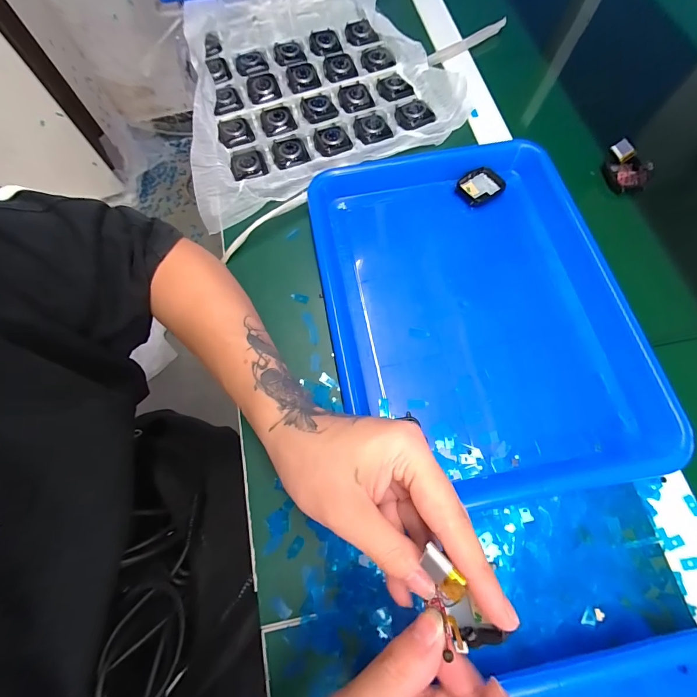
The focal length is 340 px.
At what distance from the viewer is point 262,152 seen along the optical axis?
39.1 cm

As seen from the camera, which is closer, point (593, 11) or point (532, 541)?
point (532, 541)

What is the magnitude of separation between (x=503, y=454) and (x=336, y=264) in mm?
228

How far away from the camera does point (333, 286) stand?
0.34 m

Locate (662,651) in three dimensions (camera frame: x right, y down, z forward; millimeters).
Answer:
(193, 186, 211)

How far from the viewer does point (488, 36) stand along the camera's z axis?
45.0 cm

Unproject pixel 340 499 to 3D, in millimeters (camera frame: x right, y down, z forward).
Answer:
(-4, 75, 171)

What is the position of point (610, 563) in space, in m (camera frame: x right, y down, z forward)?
(0.193, 0.158, 0.252)

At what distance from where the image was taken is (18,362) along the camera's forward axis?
0.23 meters

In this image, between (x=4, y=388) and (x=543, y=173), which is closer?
(x=4, y=388)

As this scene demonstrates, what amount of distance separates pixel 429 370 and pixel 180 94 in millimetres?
1594

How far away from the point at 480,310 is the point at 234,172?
30.5 centimetres

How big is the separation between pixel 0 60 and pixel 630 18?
4.934 ft

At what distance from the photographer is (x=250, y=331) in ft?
0.81

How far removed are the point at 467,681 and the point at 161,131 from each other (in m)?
1.78

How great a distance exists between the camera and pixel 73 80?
1053 mm

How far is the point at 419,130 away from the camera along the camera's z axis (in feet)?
1.26

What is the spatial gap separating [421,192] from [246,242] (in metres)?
0.19

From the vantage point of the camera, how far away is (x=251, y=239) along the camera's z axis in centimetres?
35.2

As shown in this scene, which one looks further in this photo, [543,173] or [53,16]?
[53,16]

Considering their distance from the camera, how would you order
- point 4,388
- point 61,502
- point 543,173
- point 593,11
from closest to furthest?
point 4,388
point 61,502
point 543,173
point 593,11

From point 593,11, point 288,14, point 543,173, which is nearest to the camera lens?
point 543,173

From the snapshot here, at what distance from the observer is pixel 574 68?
88.0 cm
